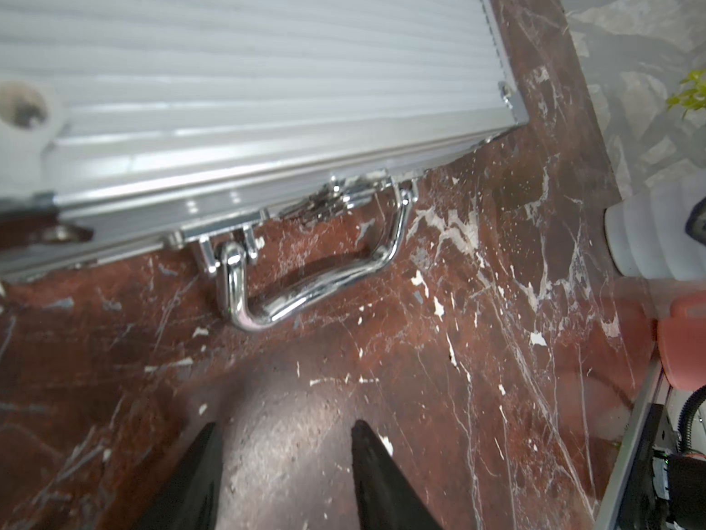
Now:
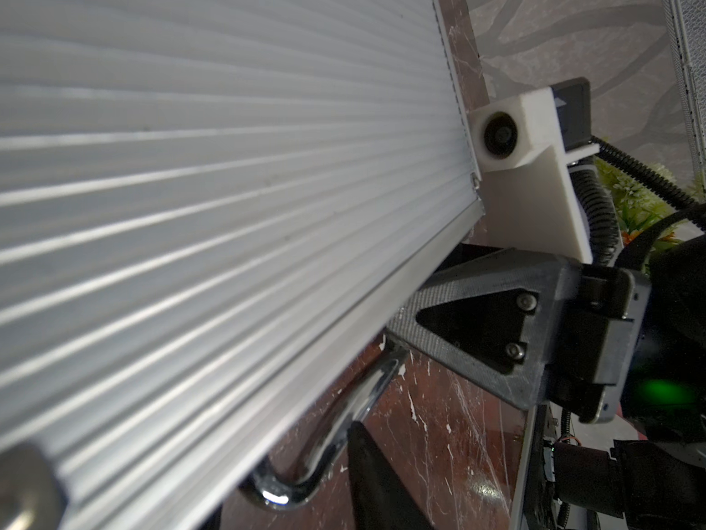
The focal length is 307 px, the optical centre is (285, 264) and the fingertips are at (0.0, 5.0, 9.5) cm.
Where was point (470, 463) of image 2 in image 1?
[532, 436]
